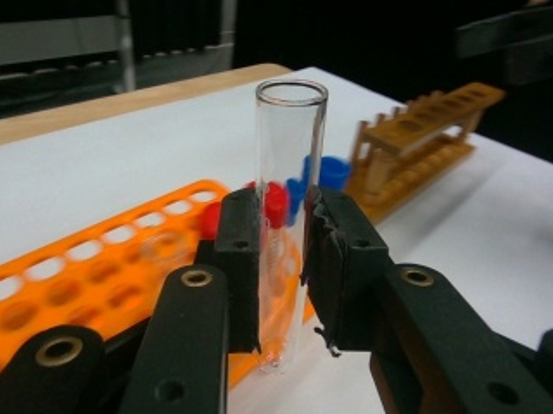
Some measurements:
Question: distance from camera to the orange rack at x=56, y=283 in m? Leave out the unit.
Answer: 0.189

Question: Verify: pixel x=54, y=54 has smaller depth from the camera than pixel x=510, y=238.
Answer: no

Question: Let me know the depth of pixel x=306, y=373. Use m. Leave out the unit.
Answer: 0.227

Question: Of pixel x=165, y=200 and pixel x=412, y=161, which is a longer way from the camera?
Answer: pixel x=412, y=161

Question: Give me the depth of pixel x=9, y=87. Use m. Leave out the unit.
Answer: 1.733

Question: How far away from the viewer does pixel x=292, y=50 sit in m? Leave out the unit.
Answer: 1.370

Question: Now find how far pixel x=165, y=200 is from the orange rack at x=56, y=283. Use m. Leave out the unit.
Answer: 0.090

